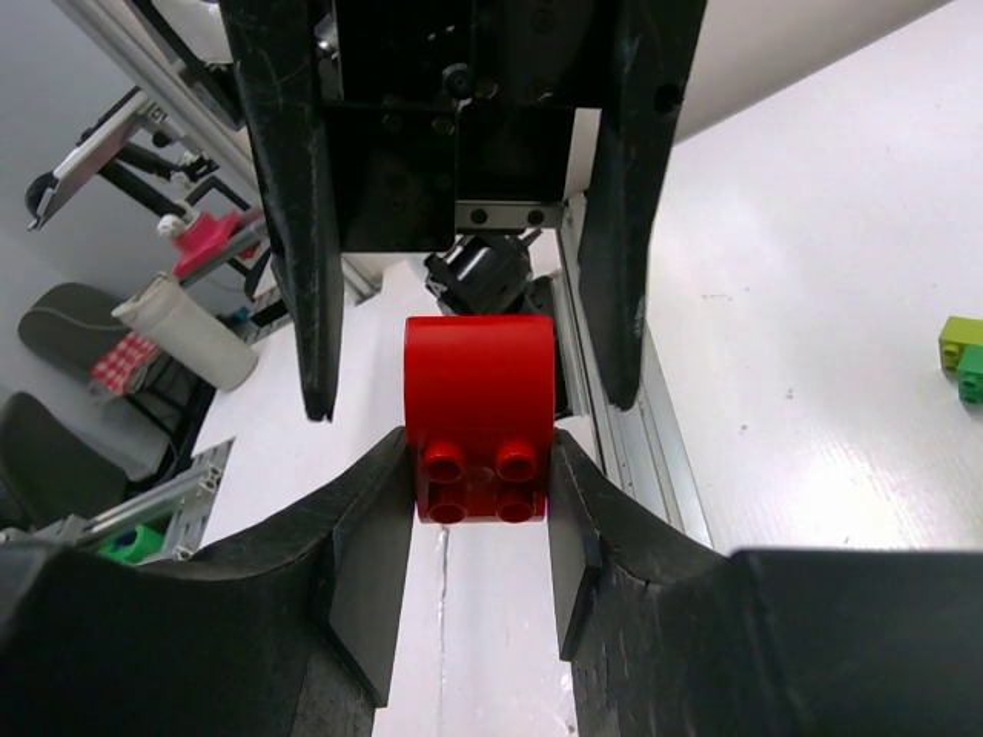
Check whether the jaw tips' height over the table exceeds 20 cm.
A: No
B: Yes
B
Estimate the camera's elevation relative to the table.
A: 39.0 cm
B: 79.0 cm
A
